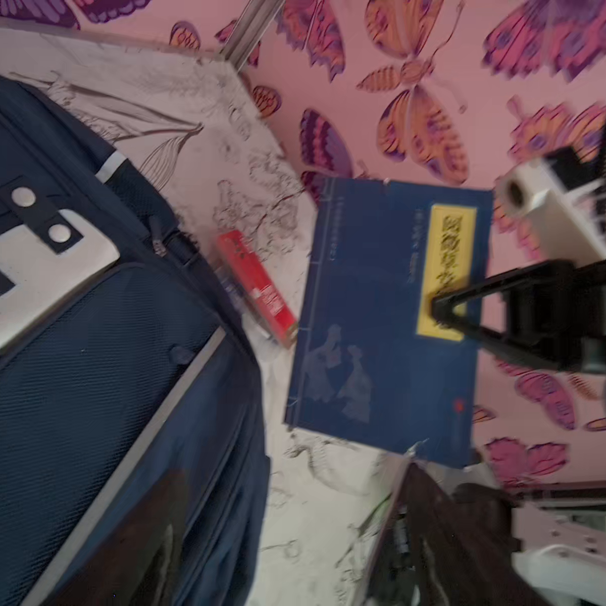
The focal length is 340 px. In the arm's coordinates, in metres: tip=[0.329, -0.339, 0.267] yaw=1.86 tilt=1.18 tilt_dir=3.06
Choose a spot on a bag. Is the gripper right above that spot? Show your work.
Bag: at (46, 380)
Spot straight below the gripper: (96, 517)
Gap right in the image ~ -0.050 m
Gap up in the image ~ 0.070 m
Image right, in the arm's axes = (cos(yaw), sin(yaw)) = (cos(1.86), sin(1.86)) = (-0.285, 0.958)
Image up, in the arm's axes = (-sin(yaw), cos(yaw)) = (-0.958, -0.285)
Move = gap right * image right + gap up * image up = -0.050 * (-0.285, 0.958) + 0.070 * (-0.958, -0.285) = (-0.053, -0.068) m
Target = tip + move = (0.329, -0.339) + (-0.053, -0.068) = (0.276, -0.407) m
Distance to move = sqrt((-0.053)**2 + (-0.068)**2) = 0.086 m
Lined up (within 0.02 m)? 0.086 >= 0.02, so no
